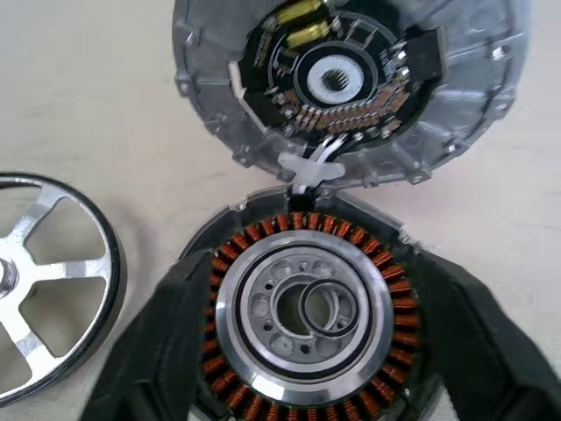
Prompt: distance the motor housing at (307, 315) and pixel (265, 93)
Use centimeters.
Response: Around 7.0 cm

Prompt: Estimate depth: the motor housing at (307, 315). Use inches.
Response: Around 4.3 in

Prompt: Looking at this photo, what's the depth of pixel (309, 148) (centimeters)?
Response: Around 11.9 cm

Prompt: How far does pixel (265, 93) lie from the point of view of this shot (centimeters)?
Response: Around 10.5 cm

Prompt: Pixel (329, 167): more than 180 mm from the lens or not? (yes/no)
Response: No

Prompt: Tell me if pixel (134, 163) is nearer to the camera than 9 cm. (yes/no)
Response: No

